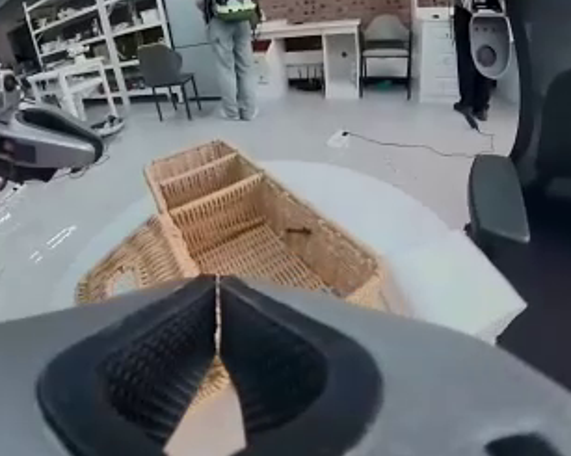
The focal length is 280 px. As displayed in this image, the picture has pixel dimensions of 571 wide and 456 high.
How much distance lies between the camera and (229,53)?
6.438 ft

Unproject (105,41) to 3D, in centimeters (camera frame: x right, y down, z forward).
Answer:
(-239.9, -241.6, 268.9)

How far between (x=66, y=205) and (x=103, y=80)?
168.5 centimetres

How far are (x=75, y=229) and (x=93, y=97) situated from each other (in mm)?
3224

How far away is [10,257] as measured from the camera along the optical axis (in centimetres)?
114.3

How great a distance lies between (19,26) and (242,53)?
188.29 inches

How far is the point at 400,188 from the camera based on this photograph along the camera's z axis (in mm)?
1534

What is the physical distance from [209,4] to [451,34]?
6.750 feet

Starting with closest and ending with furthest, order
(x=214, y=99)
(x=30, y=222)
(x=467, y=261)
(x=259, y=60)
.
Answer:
(x=467, y=261) < (x=30, y=222) < (x=259, y=60) < (x=214, y=99)

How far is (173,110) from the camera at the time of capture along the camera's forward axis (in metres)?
2.751

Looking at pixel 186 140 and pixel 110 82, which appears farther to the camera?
pixel 110 82

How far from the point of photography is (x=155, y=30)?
2.584m

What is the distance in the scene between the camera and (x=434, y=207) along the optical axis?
1406 millimetres

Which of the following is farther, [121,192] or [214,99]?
[214,99]

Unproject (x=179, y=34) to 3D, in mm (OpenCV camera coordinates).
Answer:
(-1107, -2079, 2412)

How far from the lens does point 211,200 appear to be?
317 millimetres

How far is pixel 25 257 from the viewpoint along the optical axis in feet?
3.784

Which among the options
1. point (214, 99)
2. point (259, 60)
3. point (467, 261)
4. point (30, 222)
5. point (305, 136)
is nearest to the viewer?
point (467, 261)

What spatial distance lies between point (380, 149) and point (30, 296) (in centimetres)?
214.5

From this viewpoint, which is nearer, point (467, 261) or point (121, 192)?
point (467, 261)

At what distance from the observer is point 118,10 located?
251.5cm

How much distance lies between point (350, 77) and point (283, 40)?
87.2cm

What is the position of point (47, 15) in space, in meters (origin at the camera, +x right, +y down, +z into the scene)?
(-3.758, -3.192, 2.562)
